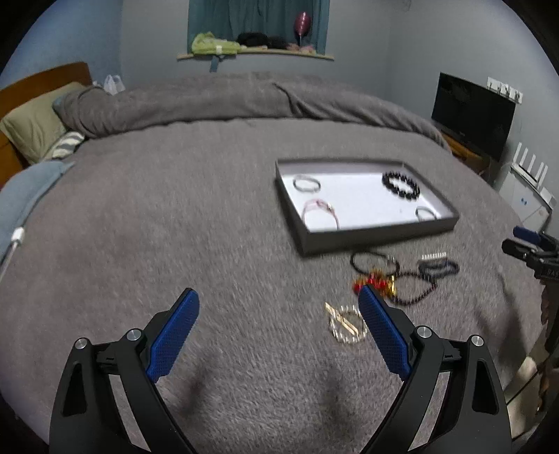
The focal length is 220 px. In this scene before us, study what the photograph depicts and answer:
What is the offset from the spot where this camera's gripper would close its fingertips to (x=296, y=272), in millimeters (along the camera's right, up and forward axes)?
(19, -11, 101)

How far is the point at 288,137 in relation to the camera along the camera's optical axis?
54.2cm

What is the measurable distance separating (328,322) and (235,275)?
0.108 m

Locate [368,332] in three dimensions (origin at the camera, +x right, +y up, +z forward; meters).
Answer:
(0.083, -0.095, 0.174)

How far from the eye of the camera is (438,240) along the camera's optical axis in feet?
0.890

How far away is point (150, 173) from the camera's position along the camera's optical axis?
39.2 centimetres

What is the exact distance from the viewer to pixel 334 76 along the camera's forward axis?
6.169 ft

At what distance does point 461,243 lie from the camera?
265 mm

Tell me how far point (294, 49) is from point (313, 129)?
2092 millimetres

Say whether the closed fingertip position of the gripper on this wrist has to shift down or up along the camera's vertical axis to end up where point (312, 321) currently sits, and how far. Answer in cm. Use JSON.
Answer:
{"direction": "down", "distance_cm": 5.0}

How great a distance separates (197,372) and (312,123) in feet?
2.403

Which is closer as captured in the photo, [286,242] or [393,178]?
[286,242]

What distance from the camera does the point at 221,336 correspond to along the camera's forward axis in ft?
0.560

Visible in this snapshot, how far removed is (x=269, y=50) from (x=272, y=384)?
8.068ft

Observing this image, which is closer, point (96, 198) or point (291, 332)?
point (291, 332)

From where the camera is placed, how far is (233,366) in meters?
0.150

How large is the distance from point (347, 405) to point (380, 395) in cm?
3.1

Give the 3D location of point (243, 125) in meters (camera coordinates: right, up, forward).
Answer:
(-0.115, 0.335, 0.622)

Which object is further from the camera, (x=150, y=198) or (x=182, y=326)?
(x=150, y=198)

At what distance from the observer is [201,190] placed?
34.7 centimetres

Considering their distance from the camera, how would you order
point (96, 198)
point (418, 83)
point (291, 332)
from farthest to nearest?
point (418, 83), point (96, 198), point (291, 332)

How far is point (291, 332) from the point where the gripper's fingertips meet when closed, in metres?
0.074

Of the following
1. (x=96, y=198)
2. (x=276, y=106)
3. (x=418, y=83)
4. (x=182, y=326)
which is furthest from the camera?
(x=418, y=83)

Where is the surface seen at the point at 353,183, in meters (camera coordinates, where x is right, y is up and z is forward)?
(0.136, 0.088, 0.377)

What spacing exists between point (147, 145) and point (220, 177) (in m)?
0.348

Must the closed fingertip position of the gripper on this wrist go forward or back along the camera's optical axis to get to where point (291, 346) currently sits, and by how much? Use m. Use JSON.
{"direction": "forward", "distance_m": 0.036}

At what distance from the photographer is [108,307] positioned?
0.174 metres
